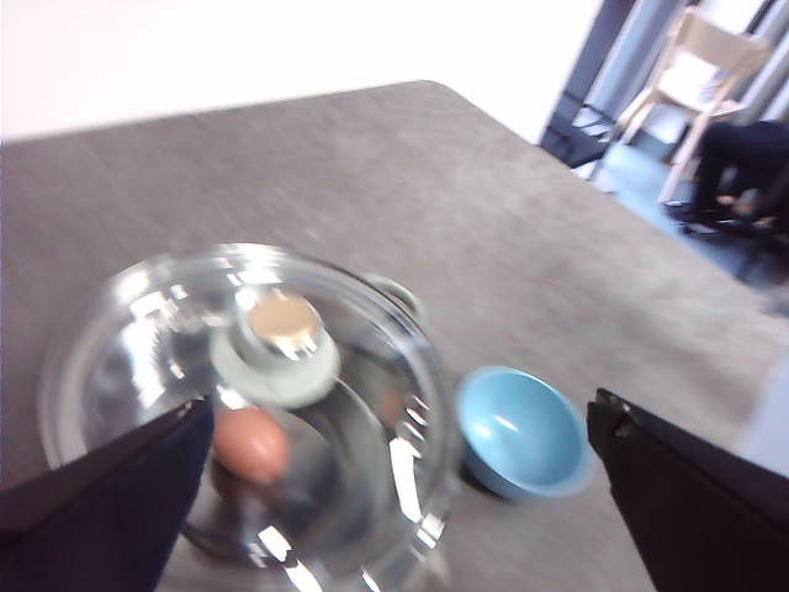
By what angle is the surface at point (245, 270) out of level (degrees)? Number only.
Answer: 43
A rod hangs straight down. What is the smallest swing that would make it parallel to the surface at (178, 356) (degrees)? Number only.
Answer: 37
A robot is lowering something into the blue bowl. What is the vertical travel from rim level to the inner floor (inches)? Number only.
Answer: 1.9
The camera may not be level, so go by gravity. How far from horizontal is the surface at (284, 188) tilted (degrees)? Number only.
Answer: 0
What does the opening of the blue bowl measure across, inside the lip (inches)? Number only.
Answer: 4.4
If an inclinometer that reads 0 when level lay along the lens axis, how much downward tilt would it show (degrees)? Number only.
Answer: 42
